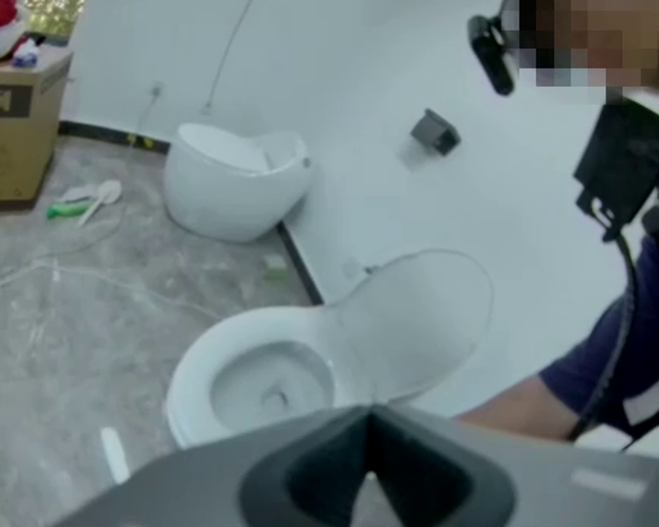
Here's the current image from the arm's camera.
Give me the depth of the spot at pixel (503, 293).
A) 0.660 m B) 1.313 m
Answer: A
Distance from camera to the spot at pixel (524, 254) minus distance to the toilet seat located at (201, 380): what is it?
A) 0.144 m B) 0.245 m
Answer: B
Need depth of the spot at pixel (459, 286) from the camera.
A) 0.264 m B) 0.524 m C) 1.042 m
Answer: B
